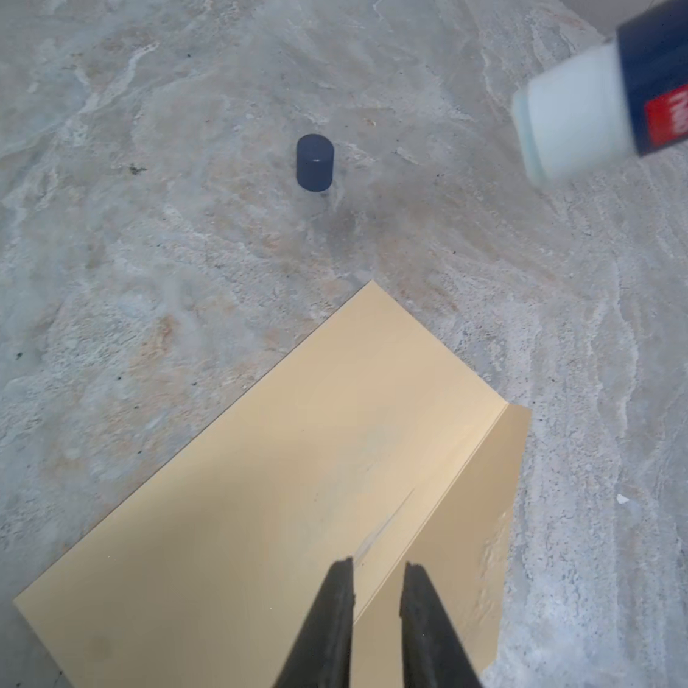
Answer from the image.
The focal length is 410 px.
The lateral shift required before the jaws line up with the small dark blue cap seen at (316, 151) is 3.6 cm left.
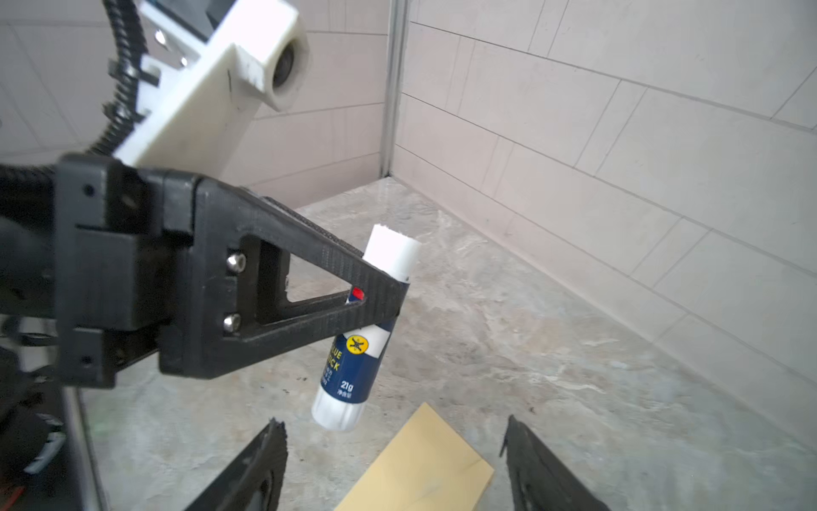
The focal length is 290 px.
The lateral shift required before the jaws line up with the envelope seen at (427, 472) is 4.2 cm right.
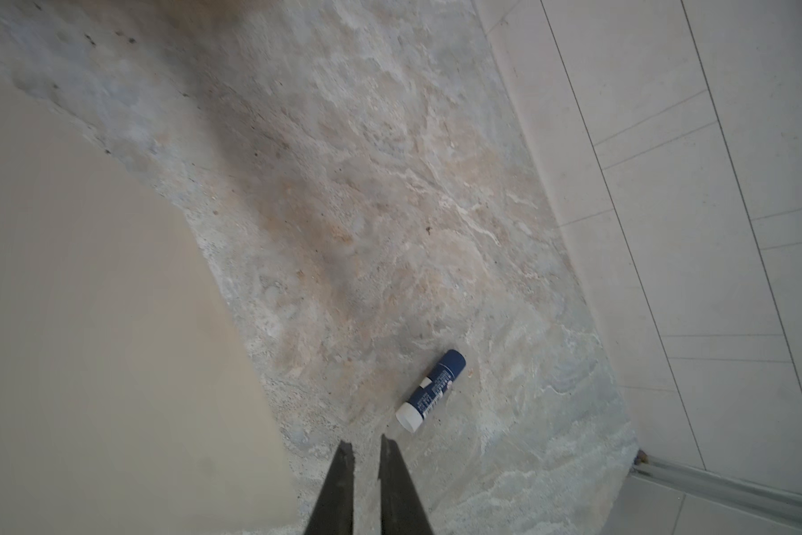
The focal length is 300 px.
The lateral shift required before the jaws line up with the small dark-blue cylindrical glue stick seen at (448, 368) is 9.4 cm right.
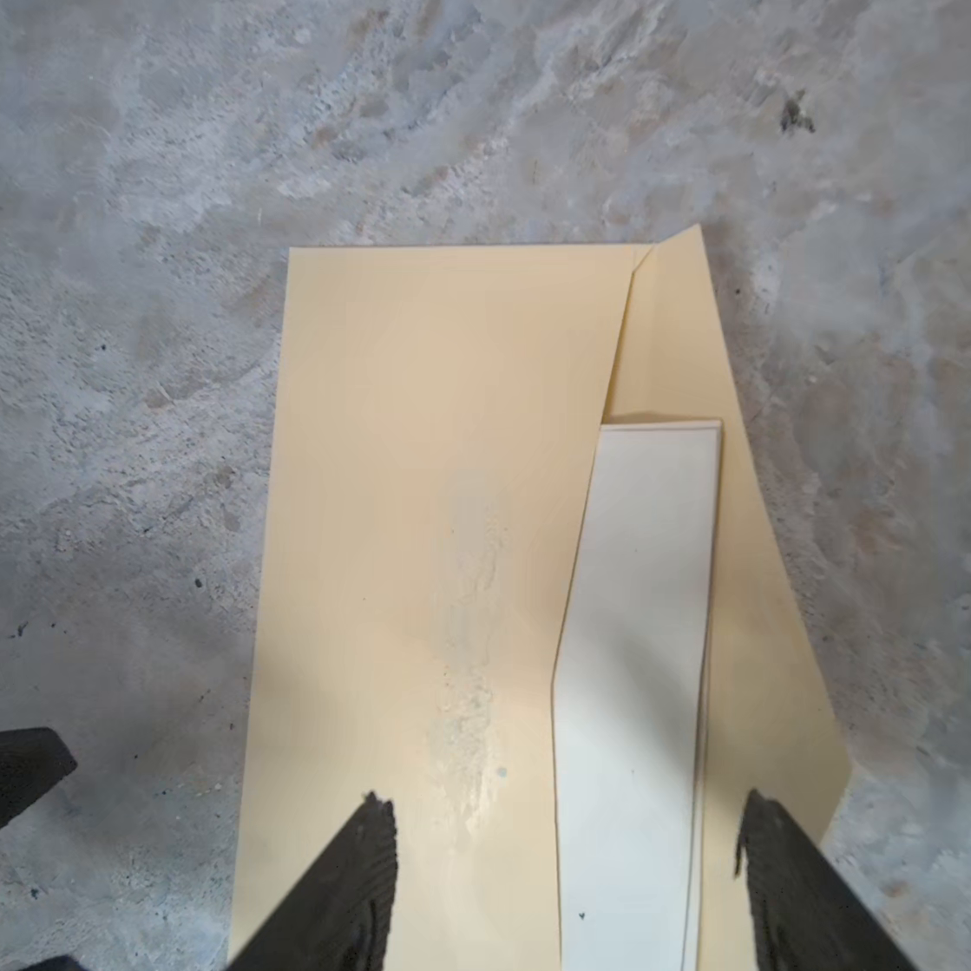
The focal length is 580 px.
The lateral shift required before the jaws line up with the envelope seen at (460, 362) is 2.8 cm left.
